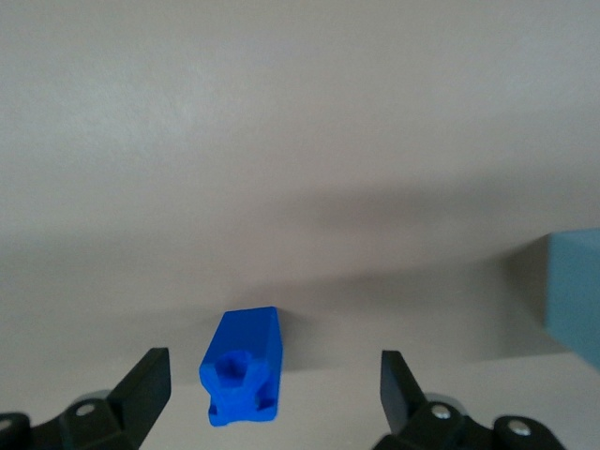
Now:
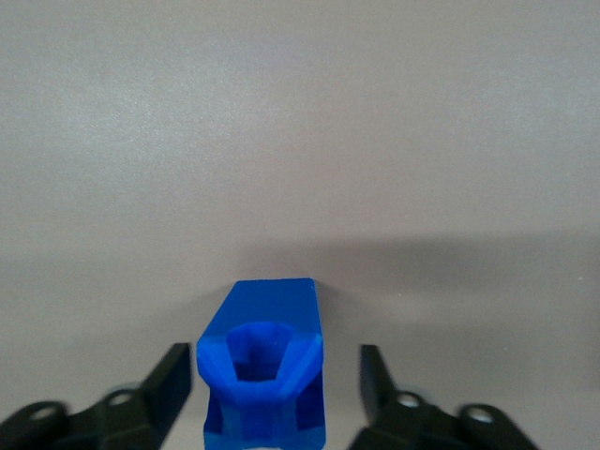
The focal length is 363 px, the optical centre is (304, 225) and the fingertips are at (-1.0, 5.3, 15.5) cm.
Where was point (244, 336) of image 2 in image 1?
[226, 360]
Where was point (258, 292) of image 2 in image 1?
[238, 323]
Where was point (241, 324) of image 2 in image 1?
[224, 353]
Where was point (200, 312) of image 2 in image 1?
[201, 333]
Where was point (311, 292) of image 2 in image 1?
[272, 321]
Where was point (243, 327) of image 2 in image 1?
[225, 355]
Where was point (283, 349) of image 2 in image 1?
[249, 366]
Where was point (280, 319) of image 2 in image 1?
[248, 347]
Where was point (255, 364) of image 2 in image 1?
[233, 374]
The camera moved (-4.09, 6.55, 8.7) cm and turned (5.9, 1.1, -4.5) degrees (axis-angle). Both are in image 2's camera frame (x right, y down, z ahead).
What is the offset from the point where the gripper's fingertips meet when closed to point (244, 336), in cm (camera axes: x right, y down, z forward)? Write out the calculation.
In image 1: (226, 360)
Lens distortion: small
Corrected for the turn = (226, 360) rotated by (-5.9, -1.1, 4.5) degrees = (203, 398)
Disparity in y = 398 - 336 = 62 px
Pixels from centre = 398 - 225 = 173 px
Depth = (focal length * move down - pixels from centre * move ahead) / disparity = (363 * 6.55 - 173 * 8.7) / 62 = (2377.65 - 1505.1) / 62 = 872.55 / 62 = 14.1 cm
Right of the camera = (x - centre x) * depth / focal length = (244 - 304) * 14.1 / 363 = -2.3 cm
Down from the camera = (y - centre y) * depth / focal length = (336 - 225) * 14.1 / 363 = 4.3 cm
From the fingertips = (right, down, depth) - fingertips = (-2.3, 4.3, 14.1) - (-1.0, 5.3, 15.5) = (-1.3, -1.0, -1.4) cm
Between the fingers? maybe
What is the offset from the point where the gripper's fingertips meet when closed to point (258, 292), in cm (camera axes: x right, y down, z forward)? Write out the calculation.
In image 1: (238, 323)
Lens distortion: small
Corrected for the turn = (238, 323) rotated by (-5.9, -1.1, 4.5) degrees = (219, 359)
Disparity in y = 359 - 292 = 67 px
Pixels from centre = 359 - 225 = 134 px
Depth = (focal length * move down - pixels from centre * move ahead) / disparity = (363 * 6.55 - 134 * 8.7) / 67 = (2377.65 - 1165.8) / 67 = 1211.85 / 67 = 18.1 cm
Right of the camera = (x - centre x) * depth / focal length = (258 - 304) * 18.1 / 363 = -2.3 cm
Down from the camera = (y - centre y) * depth / focal length = (292 - 225) * 18.1 / 363 = 3.3 cm
From the fingertips = (right, down, depth) - fingertips = (-2.3, 3.3, 18.1) - (-1.0, 5.3, 15.5) = (-1.3, -2.0, 2.6) cm
Between the fingers? no
